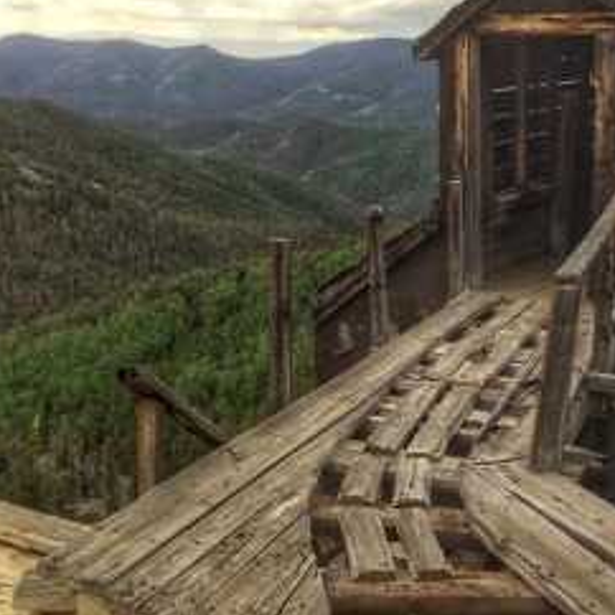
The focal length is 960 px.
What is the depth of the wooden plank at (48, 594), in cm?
523.0
